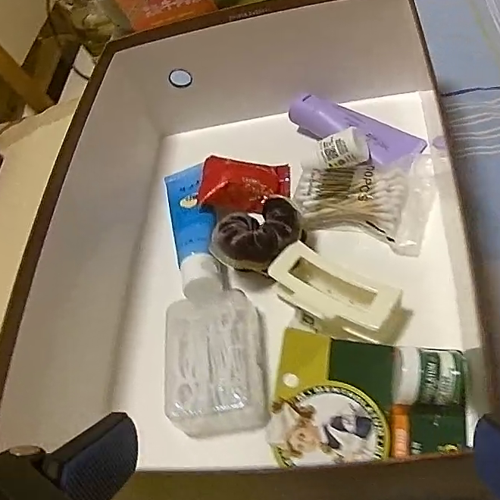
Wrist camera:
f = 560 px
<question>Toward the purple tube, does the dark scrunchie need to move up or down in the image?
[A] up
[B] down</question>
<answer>[A] up</answer>
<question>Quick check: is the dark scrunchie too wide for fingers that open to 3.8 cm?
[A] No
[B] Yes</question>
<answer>[B] Yes</answer>
